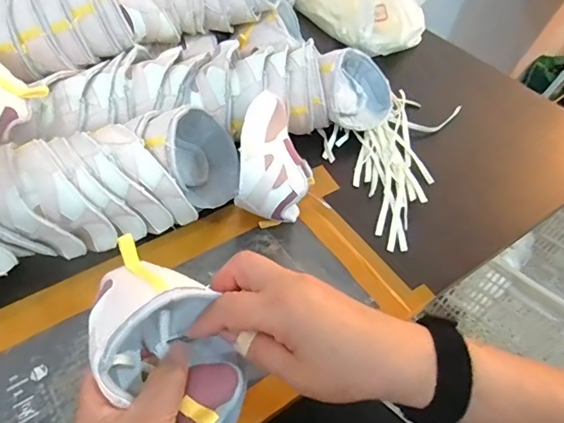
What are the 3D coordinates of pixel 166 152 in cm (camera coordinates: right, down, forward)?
(-11.0, -5.7, 42.9)

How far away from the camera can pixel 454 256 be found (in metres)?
0.511

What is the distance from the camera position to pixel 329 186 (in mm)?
552

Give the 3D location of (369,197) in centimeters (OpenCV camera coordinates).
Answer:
(9.9, -1.7, 54.0)

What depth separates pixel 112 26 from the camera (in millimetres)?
481

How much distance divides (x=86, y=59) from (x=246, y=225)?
9.95 inches

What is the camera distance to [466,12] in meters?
1.538

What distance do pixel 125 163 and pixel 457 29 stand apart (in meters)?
1.532

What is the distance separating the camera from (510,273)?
3.515 ft

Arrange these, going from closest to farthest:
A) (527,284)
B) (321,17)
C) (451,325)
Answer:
(451,325), (321,17), (527,284)

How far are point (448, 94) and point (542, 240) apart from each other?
93.9 centimetres

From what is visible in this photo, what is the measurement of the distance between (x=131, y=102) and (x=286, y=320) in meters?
0.312

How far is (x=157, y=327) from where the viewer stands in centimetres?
32.0

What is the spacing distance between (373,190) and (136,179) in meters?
0.272

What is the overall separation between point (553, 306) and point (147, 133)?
3.231 ft

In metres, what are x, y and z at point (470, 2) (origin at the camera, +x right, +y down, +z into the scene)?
(0.586, -0.656, 1.488)

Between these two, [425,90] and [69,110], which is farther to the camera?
[425,90]

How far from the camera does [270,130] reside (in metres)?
0.453

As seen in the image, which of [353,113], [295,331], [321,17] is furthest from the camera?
[321,17]

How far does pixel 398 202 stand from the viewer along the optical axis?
1.785 ft

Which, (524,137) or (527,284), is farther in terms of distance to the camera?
(527,284)

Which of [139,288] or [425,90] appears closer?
[139,288]

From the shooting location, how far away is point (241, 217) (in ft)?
1.646
